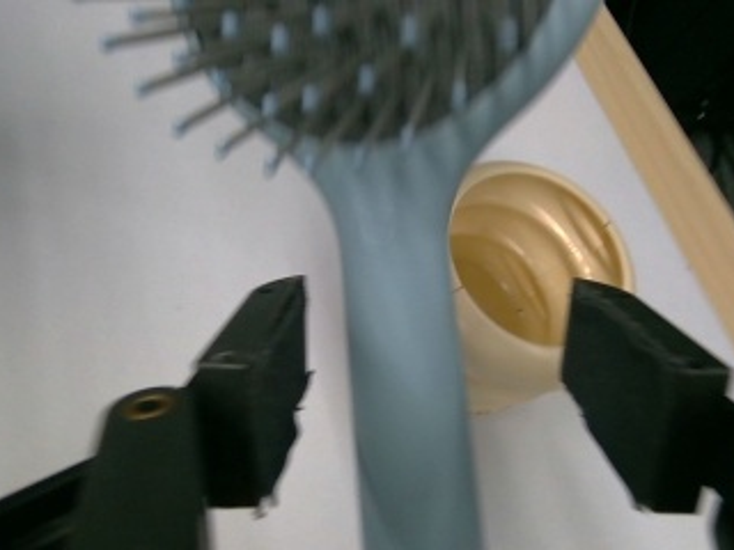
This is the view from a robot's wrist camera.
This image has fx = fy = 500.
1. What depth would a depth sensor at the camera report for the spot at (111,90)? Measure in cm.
30.6 cm
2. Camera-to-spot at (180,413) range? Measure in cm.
6.4 cm
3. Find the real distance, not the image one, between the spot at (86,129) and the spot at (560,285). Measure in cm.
27.5 cm
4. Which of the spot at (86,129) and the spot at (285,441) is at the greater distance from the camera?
the spot at (86,129)
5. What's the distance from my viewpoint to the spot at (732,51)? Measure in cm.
116.6 cm
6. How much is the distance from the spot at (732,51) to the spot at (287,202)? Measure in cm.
137.1 cm
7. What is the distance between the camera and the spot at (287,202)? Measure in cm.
29.8 cm
